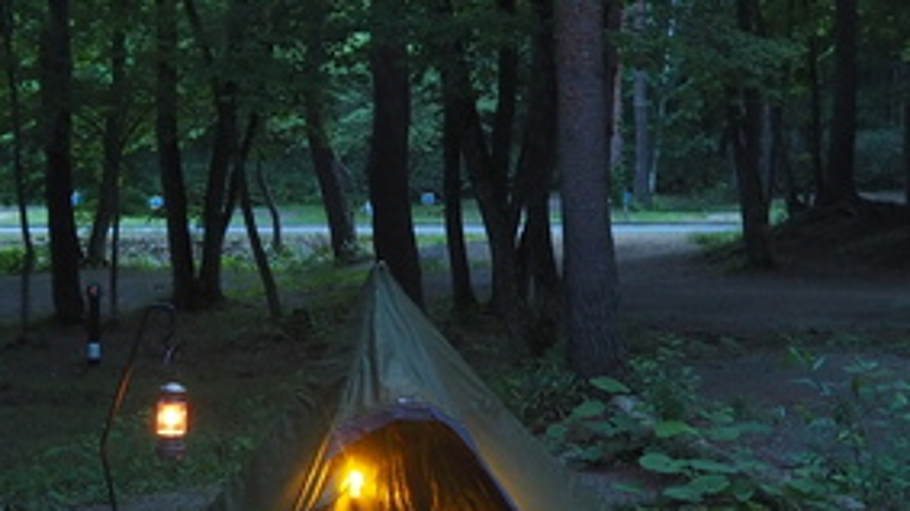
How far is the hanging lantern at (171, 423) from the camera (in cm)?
534.8
